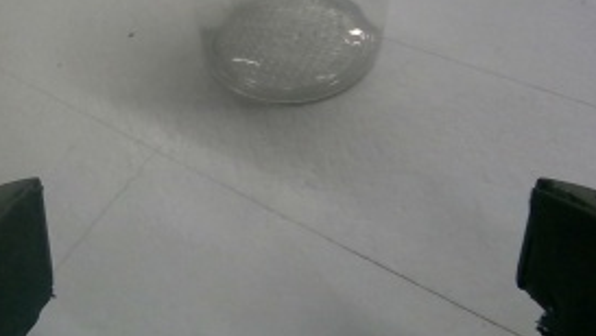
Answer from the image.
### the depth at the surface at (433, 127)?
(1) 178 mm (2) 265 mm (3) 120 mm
1

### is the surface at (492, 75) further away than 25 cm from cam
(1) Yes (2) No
2

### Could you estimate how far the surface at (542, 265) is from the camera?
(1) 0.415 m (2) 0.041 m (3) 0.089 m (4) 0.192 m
3

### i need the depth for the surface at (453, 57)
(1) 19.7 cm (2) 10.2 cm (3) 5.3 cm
1

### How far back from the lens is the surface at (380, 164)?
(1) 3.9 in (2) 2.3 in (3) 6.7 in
3

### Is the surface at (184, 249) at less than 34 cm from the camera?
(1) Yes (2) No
1

